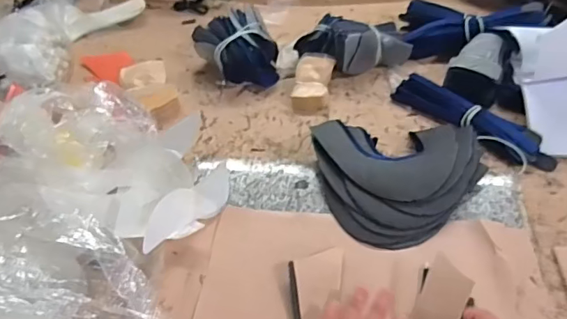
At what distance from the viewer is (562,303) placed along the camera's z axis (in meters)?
0.48

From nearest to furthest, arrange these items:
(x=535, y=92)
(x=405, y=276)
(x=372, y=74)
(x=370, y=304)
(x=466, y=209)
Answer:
(x=370, y=304) → (x=405, y=276) → (x=466, y=209) → (x=535, y=92) → (x=372, y=74)

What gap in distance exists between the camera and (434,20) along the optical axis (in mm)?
755

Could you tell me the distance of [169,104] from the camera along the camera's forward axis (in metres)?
0.69

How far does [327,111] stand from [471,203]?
237 mm

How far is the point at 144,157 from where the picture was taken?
548mm

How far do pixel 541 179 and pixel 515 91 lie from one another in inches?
5.52

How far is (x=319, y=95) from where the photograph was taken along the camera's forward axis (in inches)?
26.79

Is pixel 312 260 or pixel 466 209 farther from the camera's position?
pixel 466 209

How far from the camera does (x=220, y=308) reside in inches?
18.50

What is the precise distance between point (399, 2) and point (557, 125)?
1.133 ft

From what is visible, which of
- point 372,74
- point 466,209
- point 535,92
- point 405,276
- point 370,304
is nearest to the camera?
point 370,304

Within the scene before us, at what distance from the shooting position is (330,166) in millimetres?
557

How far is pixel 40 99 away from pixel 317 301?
1.296 ft

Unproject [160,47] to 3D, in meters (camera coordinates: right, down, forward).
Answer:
(-0.208, -0.190, 0.815)

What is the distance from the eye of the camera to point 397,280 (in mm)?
477

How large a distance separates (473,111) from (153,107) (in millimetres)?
435

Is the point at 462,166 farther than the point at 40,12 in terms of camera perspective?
No

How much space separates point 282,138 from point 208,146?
0.10 metres

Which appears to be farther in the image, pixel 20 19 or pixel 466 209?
pixel 20 19

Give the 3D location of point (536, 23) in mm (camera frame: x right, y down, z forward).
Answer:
(354, -191, 664)

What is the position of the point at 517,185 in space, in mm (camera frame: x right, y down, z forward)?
(274, 31, 558)

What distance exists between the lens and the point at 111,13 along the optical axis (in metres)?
0.86
